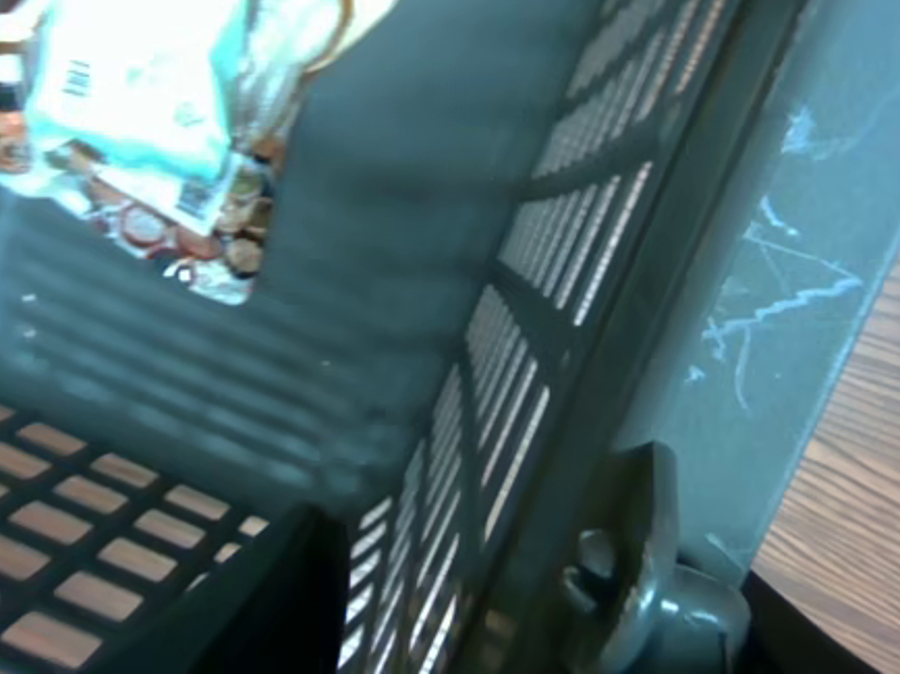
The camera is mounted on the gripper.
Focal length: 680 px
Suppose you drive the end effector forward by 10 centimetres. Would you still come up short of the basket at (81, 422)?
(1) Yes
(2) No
1
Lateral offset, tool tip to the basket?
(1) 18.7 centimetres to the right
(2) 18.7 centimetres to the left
2
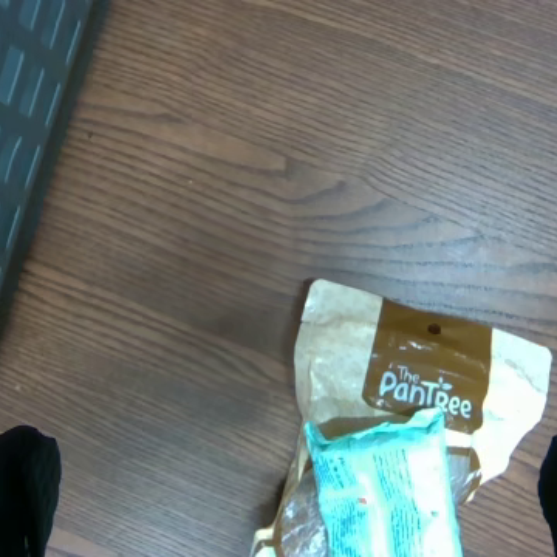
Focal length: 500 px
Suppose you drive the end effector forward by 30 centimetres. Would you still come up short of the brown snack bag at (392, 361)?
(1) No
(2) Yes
1
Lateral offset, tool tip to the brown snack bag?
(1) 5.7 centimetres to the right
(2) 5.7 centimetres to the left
1
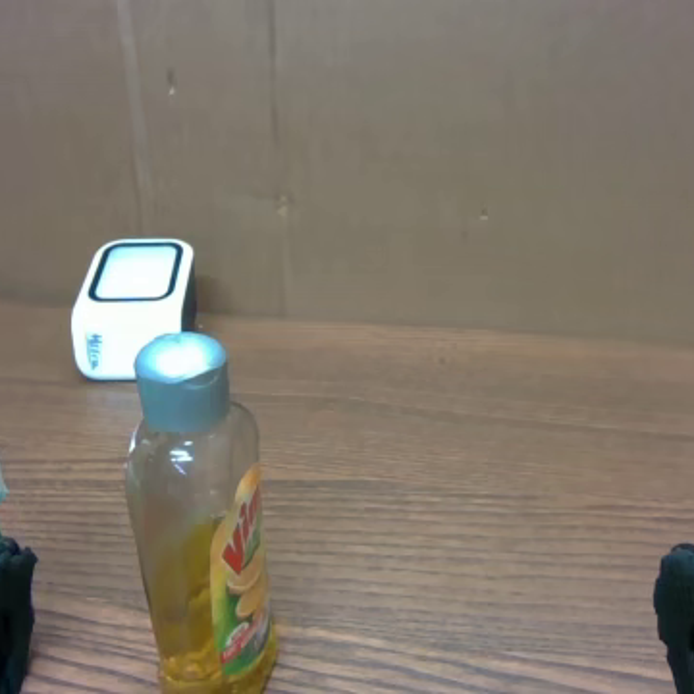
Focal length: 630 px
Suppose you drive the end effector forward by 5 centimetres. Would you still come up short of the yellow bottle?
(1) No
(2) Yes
2
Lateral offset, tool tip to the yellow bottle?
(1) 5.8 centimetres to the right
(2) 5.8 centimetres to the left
2
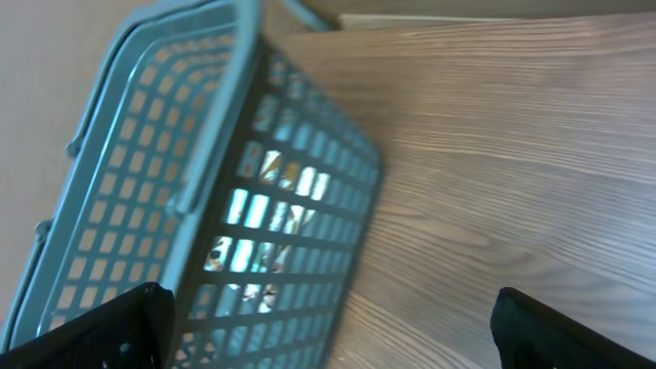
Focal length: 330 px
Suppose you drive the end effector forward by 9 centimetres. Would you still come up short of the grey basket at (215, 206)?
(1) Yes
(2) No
1
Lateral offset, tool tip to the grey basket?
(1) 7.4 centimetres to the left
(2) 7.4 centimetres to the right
1
